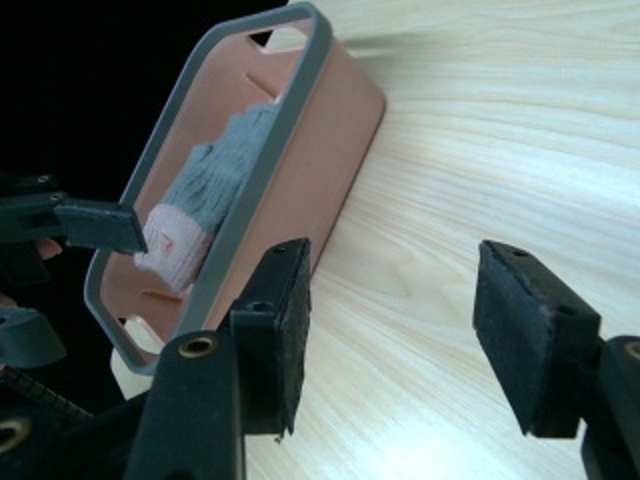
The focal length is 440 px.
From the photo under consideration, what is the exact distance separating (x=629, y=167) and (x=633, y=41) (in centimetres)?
7.4

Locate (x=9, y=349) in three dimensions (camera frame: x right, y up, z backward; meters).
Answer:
(-0.106, -0.037, -0.156)

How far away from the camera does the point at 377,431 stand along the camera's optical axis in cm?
25.0

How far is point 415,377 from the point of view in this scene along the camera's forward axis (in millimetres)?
244

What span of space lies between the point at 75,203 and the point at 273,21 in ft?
0.66

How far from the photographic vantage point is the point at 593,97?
0.22 metres

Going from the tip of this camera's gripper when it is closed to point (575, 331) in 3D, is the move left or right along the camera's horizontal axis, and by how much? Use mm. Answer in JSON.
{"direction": "right", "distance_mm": 21}

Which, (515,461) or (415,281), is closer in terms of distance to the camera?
(515,461)

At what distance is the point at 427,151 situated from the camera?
0.29 metres

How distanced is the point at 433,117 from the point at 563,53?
0.287ft

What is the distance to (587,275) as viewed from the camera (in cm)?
19.7

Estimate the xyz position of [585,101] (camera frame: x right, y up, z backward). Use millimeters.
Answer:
(144, 76, -226)

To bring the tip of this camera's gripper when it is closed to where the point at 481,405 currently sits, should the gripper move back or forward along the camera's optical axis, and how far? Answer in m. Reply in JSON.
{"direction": "forward", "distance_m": 0.101}

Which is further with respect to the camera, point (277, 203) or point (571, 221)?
point (277, 203)

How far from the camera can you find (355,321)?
288mm

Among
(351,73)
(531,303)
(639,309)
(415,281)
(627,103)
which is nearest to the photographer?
(531,303)

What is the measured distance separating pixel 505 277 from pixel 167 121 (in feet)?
1.31

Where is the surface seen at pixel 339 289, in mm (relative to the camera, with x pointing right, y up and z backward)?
(14, -35, -308)

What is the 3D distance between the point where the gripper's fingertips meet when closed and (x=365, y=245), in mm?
194

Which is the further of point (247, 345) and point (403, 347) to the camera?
point (403, 347)

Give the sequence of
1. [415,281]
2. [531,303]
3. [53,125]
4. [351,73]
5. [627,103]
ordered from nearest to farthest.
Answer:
[531,303] → [627,103] → [415,281] → [351,73] → [53,125]

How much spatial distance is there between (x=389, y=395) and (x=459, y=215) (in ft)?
0.38

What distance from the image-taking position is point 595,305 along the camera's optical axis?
191mm

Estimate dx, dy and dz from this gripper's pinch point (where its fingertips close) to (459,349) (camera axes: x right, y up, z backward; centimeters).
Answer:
(5.8, -5.3, -12.0)

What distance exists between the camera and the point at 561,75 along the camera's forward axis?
0.791 feet

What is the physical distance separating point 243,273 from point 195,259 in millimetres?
52

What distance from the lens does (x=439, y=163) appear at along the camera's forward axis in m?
0.28
